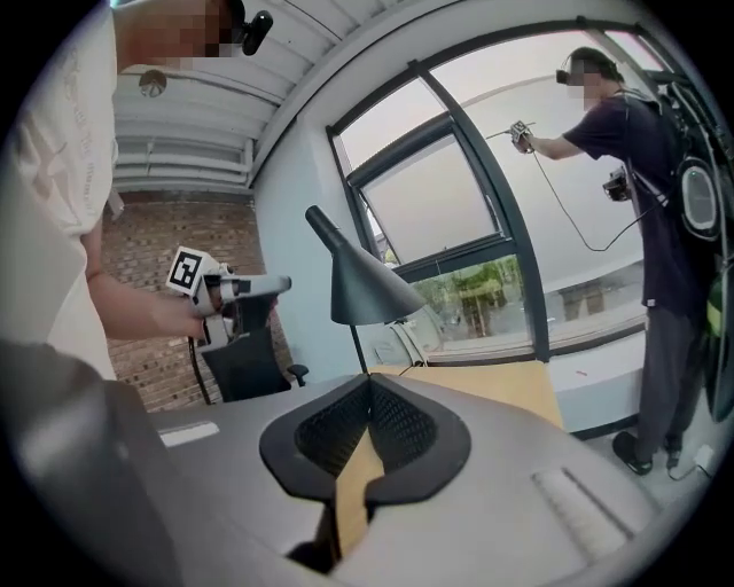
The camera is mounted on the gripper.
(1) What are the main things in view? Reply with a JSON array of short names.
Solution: ["desk lamp", "table", "office chair", "person in a white shirt", "person in a dark shirt", "handheld device with a black-and-white marker", "backpack", "window", "brick wall", "black gripper fingers"]
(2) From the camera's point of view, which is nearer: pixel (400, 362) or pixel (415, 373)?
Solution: Pixel (415, 373)
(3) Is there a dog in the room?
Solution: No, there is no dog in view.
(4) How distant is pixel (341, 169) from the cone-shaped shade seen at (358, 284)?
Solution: About 137 cm
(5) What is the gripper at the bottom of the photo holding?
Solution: The gripper isn't holding anything.
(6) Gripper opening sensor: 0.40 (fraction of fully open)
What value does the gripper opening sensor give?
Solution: The gripper opening sensor reads 0.40 of fully open.
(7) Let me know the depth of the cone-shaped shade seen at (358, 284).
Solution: About 24 cm
